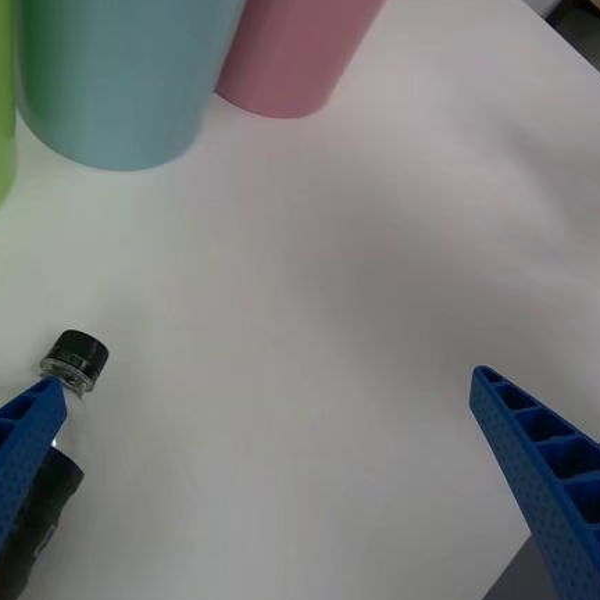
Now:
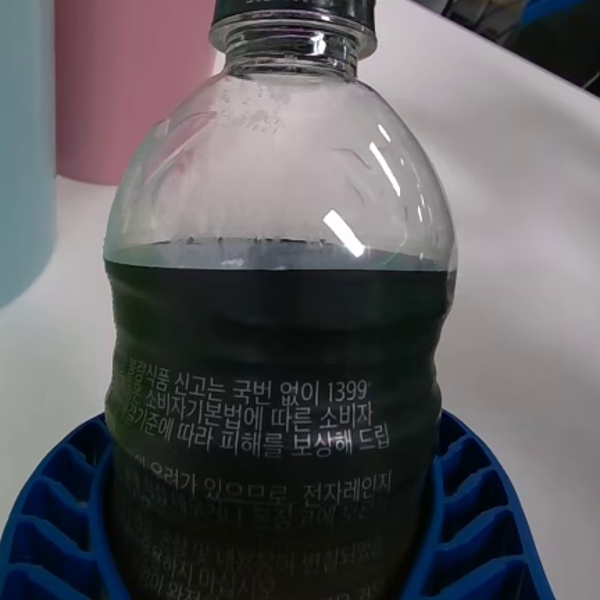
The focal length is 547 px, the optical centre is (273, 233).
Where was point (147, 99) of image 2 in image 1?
[302, 53]
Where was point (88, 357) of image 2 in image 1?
[196, 226]
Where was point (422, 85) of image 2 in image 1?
[546, 119]
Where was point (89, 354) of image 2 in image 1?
[197, 225]
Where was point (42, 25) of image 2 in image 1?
out of view
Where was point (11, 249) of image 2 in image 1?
[172, 129]
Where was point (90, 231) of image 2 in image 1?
[225, 141]
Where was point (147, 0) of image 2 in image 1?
out of view
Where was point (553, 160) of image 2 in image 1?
out of view
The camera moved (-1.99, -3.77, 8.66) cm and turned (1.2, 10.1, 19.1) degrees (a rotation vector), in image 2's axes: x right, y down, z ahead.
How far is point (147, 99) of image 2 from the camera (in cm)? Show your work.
Same point in image 1: (302, 53)
Lens distortion: small
Without the rotation = (302, 53) rotated by (-1.2, -10.1, -19.1) degrees = (148, 79)
Shift in y = 79 - 99 = -20 px
Pixels from centre = 79 - 233 = -154 px
Depth = (focal length · move down - pixels from centre · move ahead) / shift = (547 · (-3.77) - (-154) · 8.66) / (-20) = (-2062.19 - (-1333.64)) / (-20) = -728.55 / (-20) = 36.4 cm
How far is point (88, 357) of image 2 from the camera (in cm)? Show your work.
Same point in image 1: (196, 226)
Lens distortion: small
Without the rotation = (196, 226) rotated by (-1.2, -10.1, -19.1) degrees = (100, 280)
Shift in y = 280 - 357 = -77 px
Pixels from centre = 280 - 233 = 47 px
Depth = (focal length · move down - pixels from centre · move ahead) / shift = (547 · (-3.77) - 47 · 8.66) / (-77) = (-2062.19 - 407.02) / (-77) = -2469.21 / (-77) = 32.1 cm
